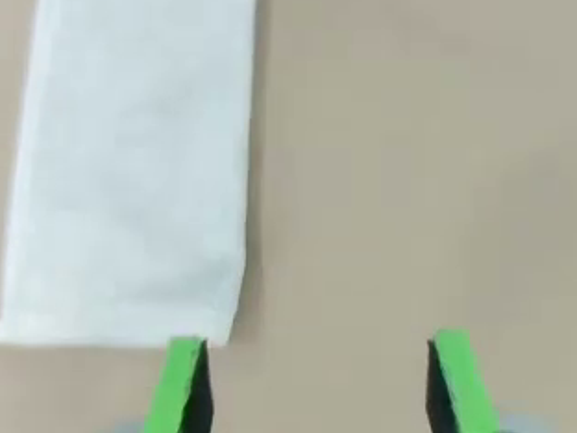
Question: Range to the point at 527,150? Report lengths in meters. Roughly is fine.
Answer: 0.44 m

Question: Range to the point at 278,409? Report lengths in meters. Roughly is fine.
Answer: 0.42 m

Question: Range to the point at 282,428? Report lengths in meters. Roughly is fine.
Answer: 0.42 m

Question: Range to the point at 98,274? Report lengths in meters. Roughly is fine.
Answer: 0.45 m

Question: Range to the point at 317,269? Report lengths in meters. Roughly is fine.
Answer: 0.44 m

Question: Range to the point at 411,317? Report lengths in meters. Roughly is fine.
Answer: 0.42 m

